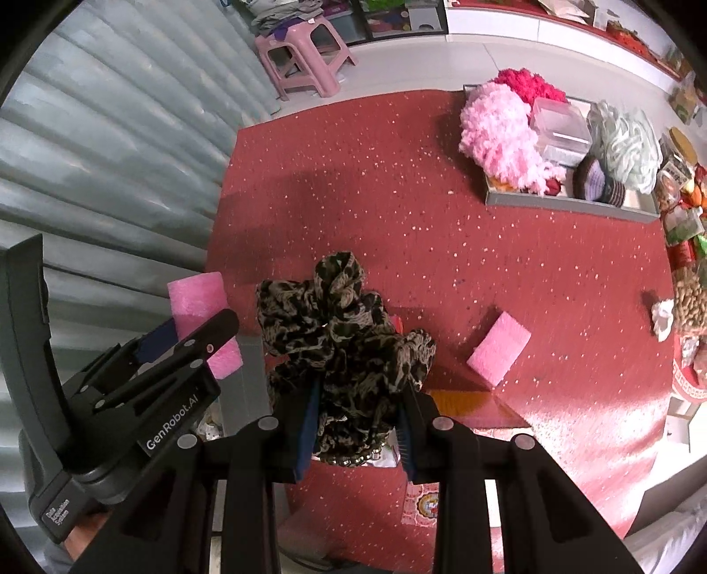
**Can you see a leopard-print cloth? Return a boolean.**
true

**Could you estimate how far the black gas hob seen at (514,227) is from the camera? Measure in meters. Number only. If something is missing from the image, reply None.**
None

